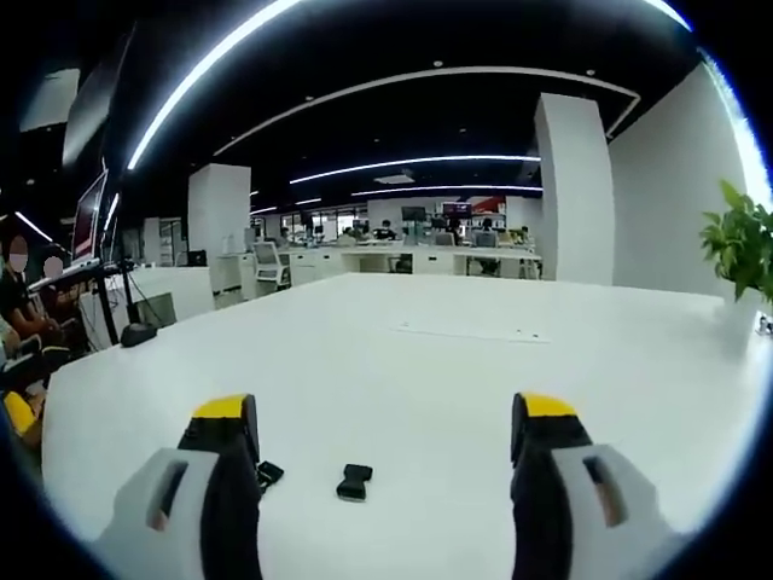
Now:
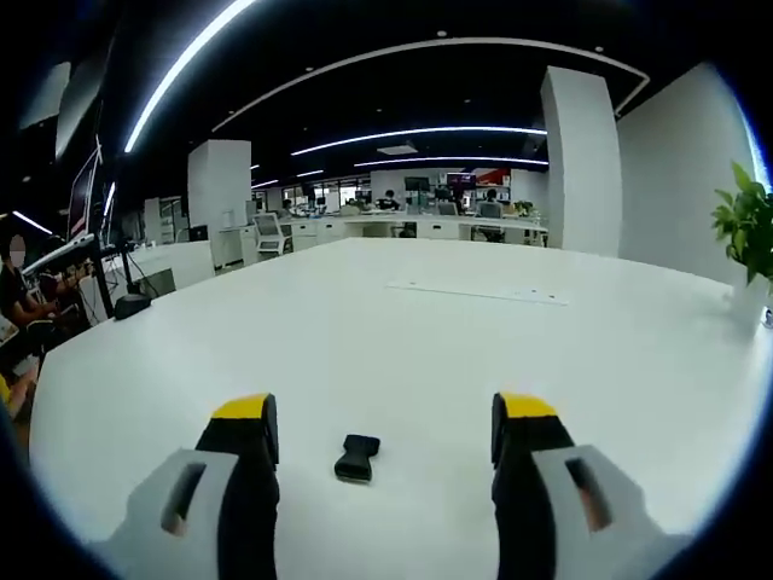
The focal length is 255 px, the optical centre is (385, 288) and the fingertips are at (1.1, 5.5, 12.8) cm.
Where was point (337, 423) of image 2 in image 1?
[335, 453]
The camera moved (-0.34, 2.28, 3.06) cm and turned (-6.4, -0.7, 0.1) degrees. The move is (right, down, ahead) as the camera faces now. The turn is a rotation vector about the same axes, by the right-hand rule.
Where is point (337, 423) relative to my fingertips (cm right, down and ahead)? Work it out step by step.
Same point in image 1: (335, 453)
Lens distortion: too large to triangulate
Depth by eye ≈ 14.7 cm
Right of the camera ≈ -3.1 cm
Down from the camera ≈ 8.8 cm
From the fingertips = (right, down, depth) − fingertips = (-3.1, 8.8, 14.7) − (1.1, 5.5, 12.8) = (-4.2, 3.3, 1.9) cm
Is that point where the fingertips would close? no
